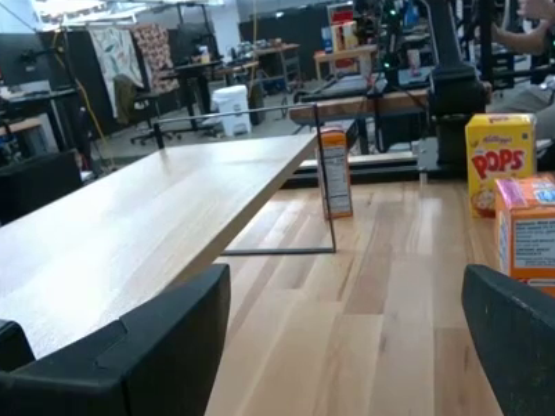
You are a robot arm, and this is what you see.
Prompt: From where this photo was taken, how far away is the surface at <446, 307>?
Response: around 0.398 m

Prompt: Does the camera see the surface at <186, 28> at a greater distance than the surface at <64, 51>? Return a boolean.
Response: true

Prompt: How far would I have to move to get from the surface at <186, 28> to the surface at <64, 51> in a straight line?
Response: around 1.187 m

Prompt: How much distance lies between the surface at <280, 178> and the surface at <338, 390>, point to point?
Response: around 0.171 m

Prompt: distance camera the surface at <338, 390>
Response: around 0.331 m

Prompt: What's the depth of the surface at <280, 178> in this frame?
Response: around 0.372 m

Prompt: Camera-to-surface at <201, 69> range?
Response: around 4.628 m

